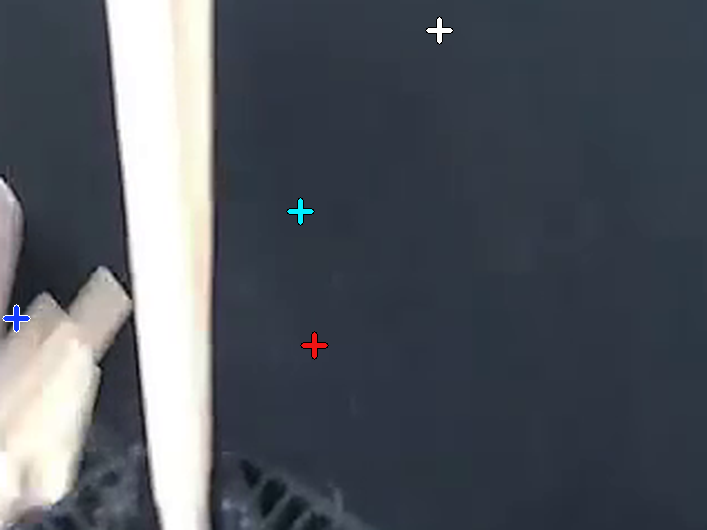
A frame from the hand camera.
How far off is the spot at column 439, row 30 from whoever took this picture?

From the lens, the spot at column 439, row 30 is about 0.349 metres away.

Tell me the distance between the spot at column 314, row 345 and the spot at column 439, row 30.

The actual distance between the spot at column 314, row 345 and the spot at column 439, row 30 is close to 0.124 metres.

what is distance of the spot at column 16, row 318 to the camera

The spot at column 16, row 318 sits 0.273 metres from the camera.

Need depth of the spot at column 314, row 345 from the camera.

Measured from the camera, the spot at column 314, row 345 is 0.288 metres away.

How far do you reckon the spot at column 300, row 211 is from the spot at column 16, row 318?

The distance of the spot at column 300, row 211 from the spot at column 16, row 318 is about 0.090 metres.

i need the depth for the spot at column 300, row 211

The camera sees the spot at column 300, row 211 at a depth of 0.307 metres.

